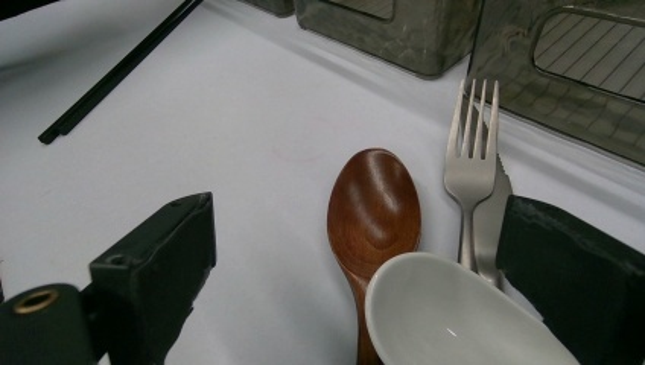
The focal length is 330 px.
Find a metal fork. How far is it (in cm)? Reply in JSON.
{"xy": [470, 163], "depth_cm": 16.1}
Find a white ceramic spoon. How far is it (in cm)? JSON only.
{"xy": [444, 321], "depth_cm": 10.7}
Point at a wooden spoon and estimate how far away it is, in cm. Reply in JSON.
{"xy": [374, 210], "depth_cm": 14.4}
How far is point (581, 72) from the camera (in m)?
0.201
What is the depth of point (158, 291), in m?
0.061
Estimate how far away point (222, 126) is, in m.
0.219
